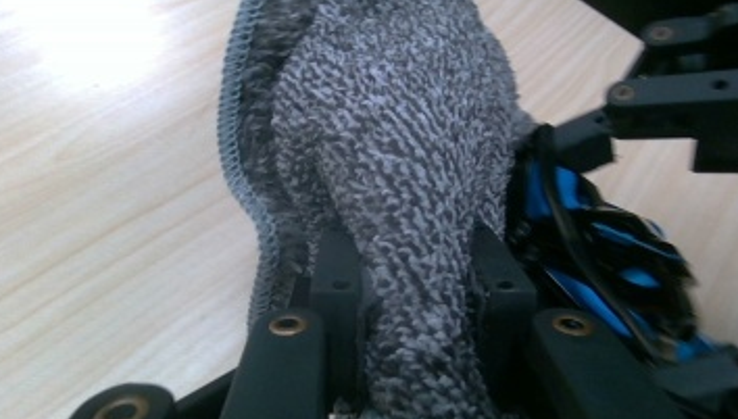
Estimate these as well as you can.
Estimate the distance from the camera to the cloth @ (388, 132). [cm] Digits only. 9.0
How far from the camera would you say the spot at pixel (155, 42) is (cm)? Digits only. 26.8
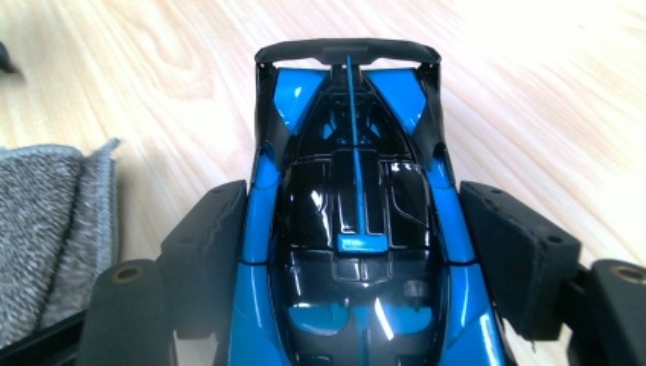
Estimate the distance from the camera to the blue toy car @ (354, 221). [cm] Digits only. 7.9
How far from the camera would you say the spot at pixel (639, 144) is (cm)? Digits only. 16.7
